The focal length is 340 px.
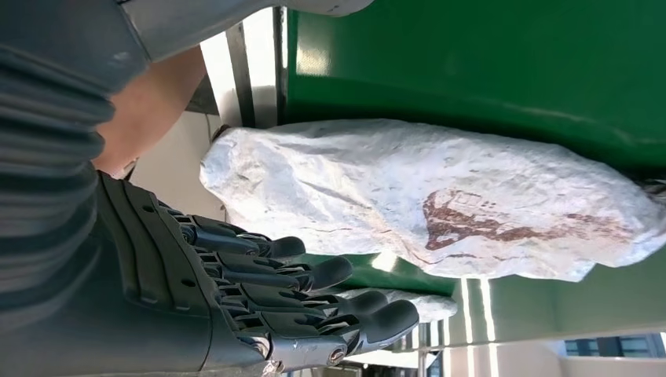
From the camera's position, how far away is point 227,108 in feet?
0.746
